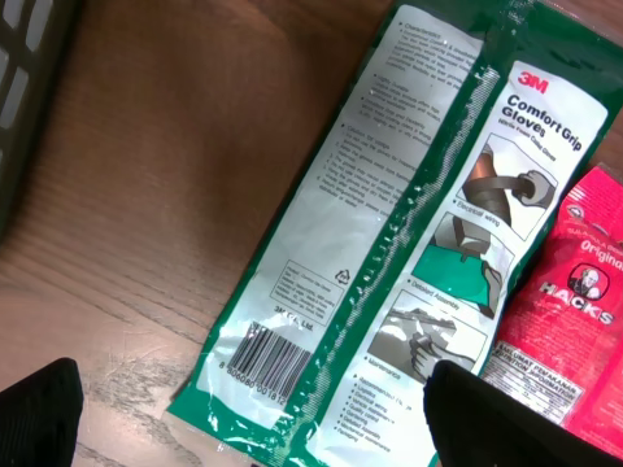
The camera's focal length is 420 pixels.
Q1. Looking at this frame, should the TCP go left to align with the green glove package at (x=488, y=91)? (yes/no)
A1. no

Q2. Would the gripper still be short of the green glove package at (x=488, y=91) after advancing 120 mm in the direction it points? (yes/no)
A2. yes

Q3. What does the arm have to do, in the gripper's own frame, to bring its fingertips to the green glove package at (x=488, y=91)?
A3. 129 mm to the right / 42 mm up / 166 mm forward

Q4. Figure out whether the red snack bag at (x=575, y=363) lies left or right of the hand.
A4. right

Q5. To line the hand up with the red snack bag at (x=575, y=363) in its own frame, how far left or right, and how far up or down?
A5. 164 mm to the right / 78 mm down

